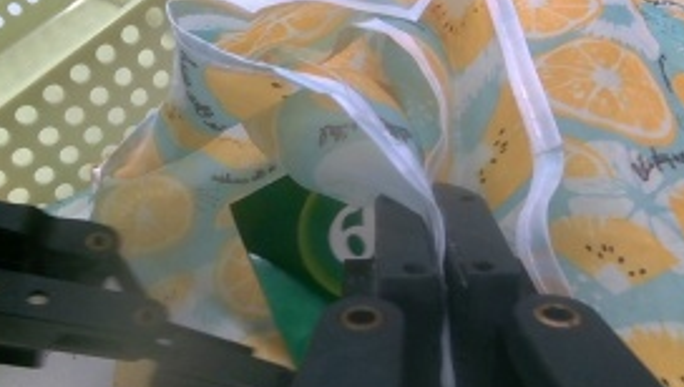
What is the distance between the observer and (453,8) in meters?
0.17

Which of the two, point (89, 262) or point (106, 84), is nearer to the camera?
point (89, 262)

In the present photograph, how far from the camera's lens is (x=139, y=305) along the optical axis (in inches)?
4.72

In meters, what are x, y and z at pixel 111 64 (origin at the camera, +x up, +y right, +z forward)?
(0.061, -0.108, 0.264)

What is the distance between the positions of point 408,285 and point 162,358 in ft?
0.21

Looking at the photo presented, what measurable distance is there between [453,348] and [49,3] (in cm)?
44.7

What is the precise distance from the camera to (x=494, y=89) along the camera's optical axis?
0.15m

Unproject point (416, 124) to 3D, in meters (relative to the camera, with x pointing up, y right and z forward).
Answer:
(0.017, 0.018, 0.133)

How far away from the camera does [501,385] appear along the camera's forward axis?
0.07 meters

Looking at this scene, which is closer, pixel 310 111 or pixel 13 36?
pixel 310 111

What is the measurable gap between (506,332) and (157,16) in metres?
0.25

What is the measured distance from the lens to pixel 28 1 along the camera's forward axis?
418 millimetres

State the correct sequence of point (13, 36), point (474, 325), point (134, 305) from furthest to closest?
point (13, 36) → point (134, 305) → point (474, 325)

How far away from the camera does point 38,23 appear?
16.73 inches

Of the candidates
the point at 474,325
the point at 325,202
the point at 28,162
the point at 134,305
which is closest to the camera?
the point at 474,325

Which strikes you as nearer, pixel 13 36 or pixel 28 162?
pixel 28 162

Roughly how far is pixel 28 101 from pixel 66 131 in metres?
0.02

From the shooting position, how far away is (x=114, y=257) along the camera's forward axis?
0.14m

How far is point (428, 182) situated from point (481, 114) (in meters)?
0.05

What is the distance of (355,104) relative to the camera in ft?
0.40

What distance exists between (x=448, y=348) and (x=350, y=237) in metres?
0.07

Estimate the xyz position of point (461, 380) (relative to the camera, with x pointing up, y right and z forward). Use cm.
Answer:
(-2.8, 1.8, 8.0)

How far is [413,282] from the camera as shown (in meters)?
0.08
